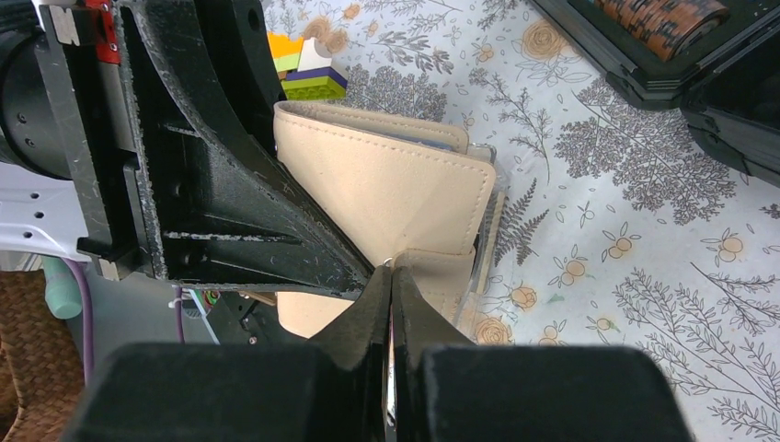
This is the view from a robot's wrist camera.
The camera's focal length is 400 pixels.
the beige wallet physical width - 5.1 cm
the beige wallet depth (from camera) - 13.7 cm
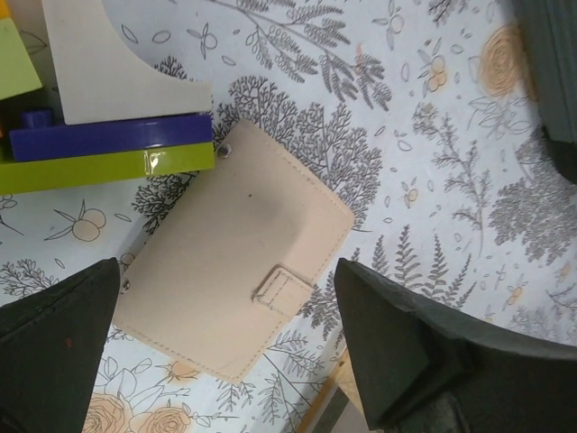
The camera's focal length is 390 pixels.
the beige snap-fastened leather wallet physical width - 10.6 cm
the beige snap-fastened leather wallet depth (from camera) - 17.4 cm
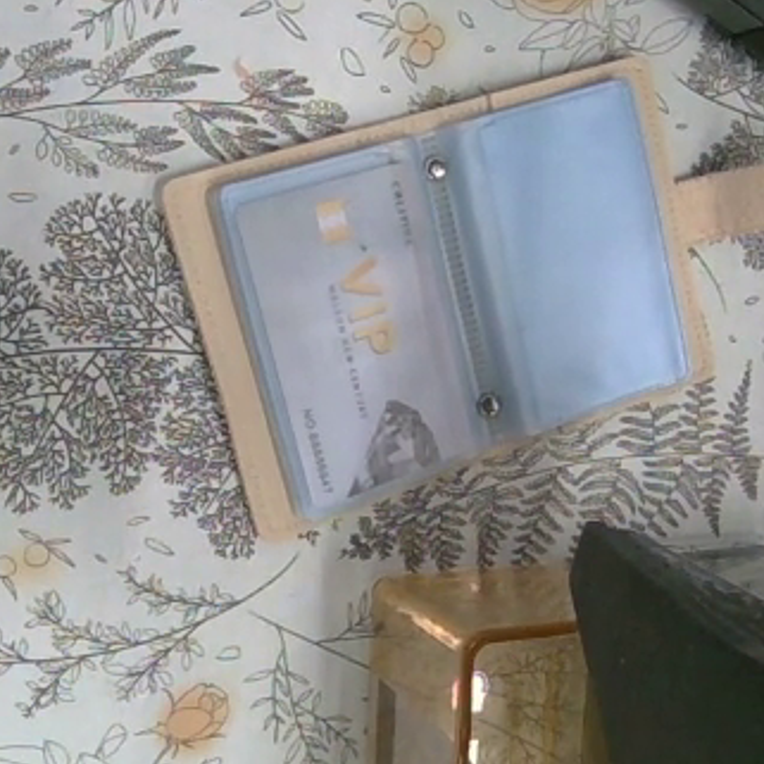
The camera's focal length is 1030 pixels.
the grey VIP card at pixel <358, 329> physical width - 5.6 cm
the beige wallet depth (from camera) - 32.2 cm
